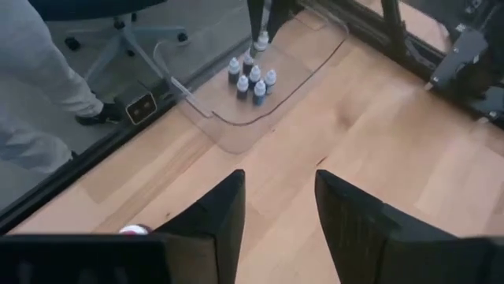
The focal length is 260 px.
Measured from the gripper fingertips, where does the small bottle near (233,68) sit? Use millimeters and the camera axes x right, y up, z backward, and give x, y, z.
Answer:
(-39, 134, -301)
